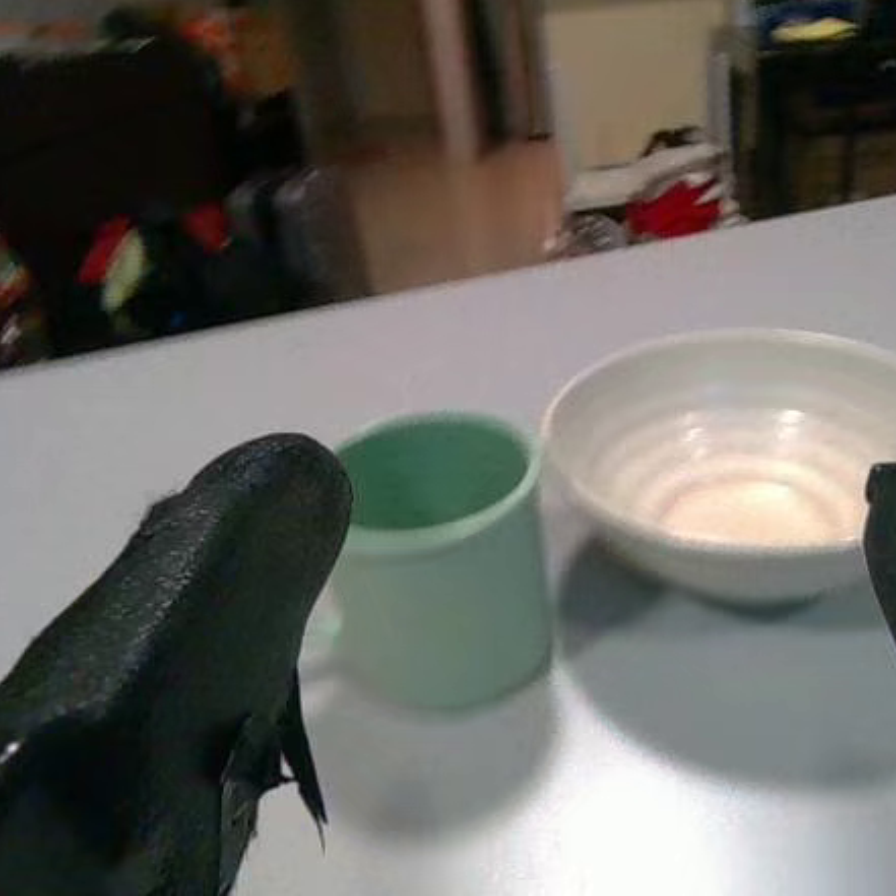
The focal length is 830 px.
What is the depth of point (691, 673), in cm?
29.3
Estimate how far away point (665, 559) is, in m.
0.285
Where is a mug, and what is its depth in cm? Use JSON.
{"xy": [437, 553], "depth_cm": 25.7}
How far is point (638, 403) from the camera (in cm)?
37.9
